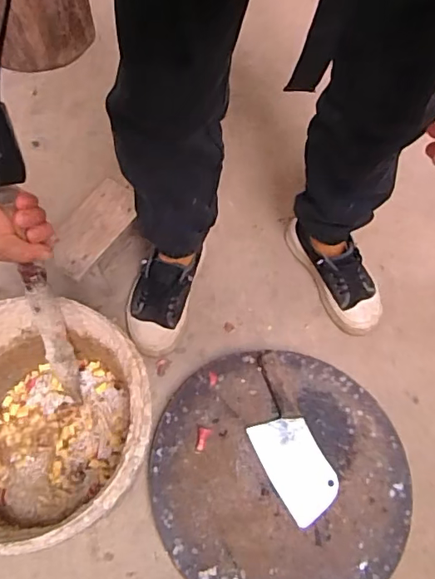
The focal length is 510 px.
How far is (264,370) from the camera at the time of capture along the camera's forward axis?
2.579 feet

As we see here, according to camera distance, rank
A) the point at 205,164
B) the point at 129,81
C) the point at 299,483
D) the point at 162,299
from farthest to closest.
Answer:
1. the point at 162,299
2. the point at 299,483
3. the point at 205,164
4. the point at 129,81

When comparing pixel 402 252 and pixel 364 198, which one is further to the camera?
pixel 402 252

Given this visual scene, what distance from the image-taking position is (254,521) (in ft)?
2.312

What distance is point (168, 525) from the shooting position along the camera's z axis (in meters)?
0.699

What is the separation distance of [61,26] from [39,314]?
74.4cm

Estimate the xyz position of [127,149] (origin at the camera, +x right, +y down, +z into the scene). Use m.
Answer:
(-0.108, -0.168, 0.611)

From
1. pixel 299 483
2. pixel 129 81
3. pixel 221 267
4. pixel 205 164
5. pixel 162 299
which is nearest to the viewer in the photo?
pixel 129 81

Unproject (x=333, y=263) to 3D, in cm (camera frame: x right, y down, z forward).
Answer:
(19.0, -4.3, 84.0)

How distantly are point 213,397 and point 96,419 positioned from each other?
0.585ft

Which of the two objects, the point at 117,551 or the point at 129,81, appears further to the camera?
the point at 117,551

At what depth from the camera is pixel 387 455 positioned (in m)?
0.747

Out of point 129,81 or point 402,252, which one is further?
point 402,252

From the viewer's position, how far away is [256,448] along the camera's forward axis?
0.743m

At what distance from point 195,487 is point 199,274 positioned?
1.146 ft

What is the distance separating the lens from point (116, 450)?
67.5 cm

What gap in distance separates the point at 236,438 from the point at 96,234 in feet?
1.258

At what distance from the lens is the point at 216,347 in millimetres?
857

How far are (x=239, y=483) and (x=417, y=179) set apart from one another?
0.692m

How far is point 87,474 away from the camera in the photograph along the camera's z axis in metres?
0.680

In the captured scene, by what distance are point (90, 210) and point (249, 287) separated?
0.992ft

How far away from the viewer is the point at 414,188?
1030 millimetres

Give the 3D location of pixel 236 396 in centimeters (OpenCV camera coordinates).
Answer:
(2.9, 16.0, 77.5)
